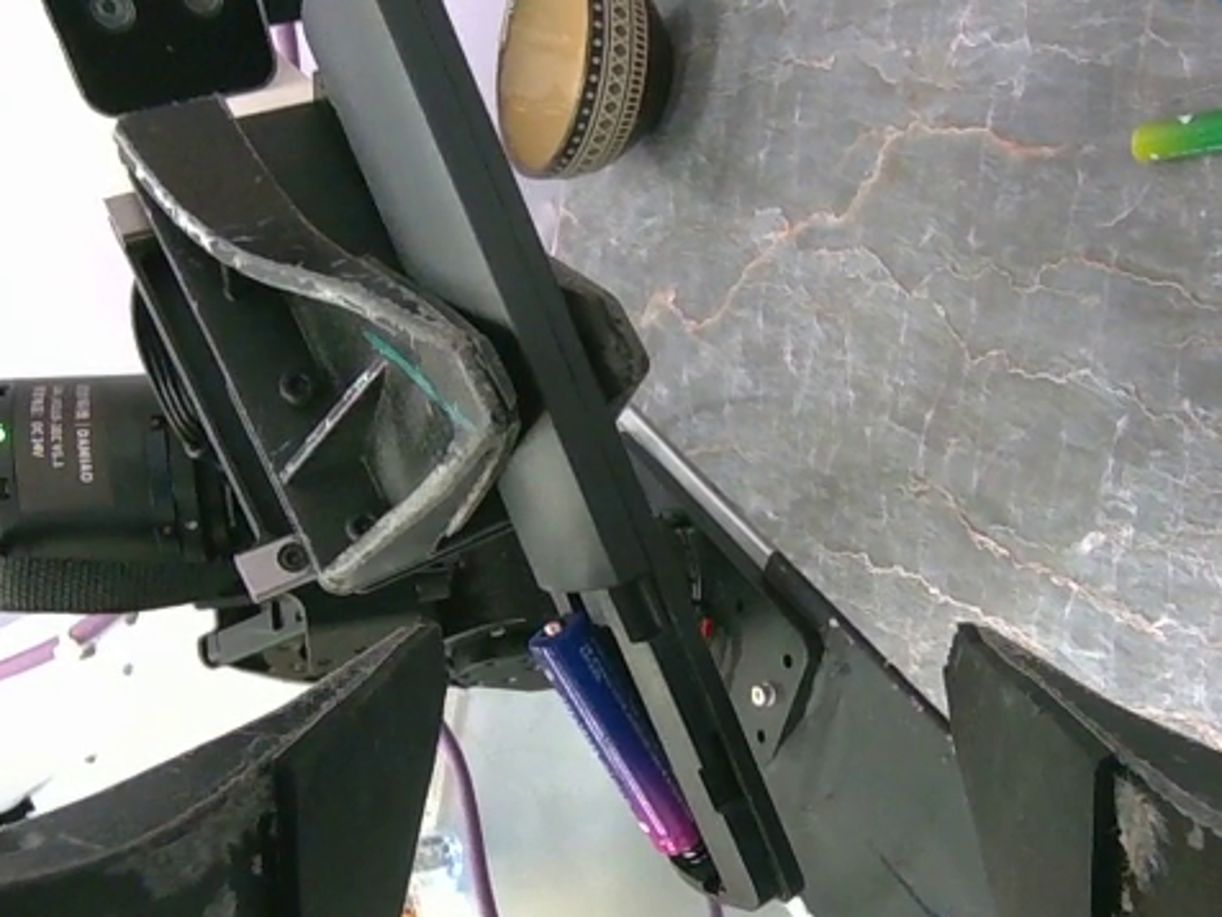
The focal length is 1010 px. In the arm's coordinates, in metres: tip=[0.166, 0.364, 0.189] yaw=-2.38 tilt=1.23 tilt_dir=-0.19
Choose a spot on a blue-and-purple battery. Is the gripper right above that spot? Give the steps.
Blue-and-purple battery: at (571, 651)
Going straight down, the gripper lands at: (691, 648)
Error right in the image ≈ -0.017 m
Error up in the image ≈ -0.002 m
Image right, in the arm's axes = (cos(yaw), sin(yaw)) = (cos(-2.38), sin(-2.38)) = (-0.724, -0.690)
Image up, in the arm's axes = (-sin(yaw), cos(yaw)) = (0.690, -0.724)
Move = error right × image right + error up × image up = -0.017 × (-0.724, -0.690) + (-0.002) × (0.690, -0.724) = (0.011, 0.013) m
New position = tip + move = (0.166, 0.364) + (0.011, 0.013) = (0.177, 0.377) m
Length of the move = √(0.011² + 0.013²) = 0.017 m
Lined up (within 0.02 m)? 0.017 < 0.02, so yes
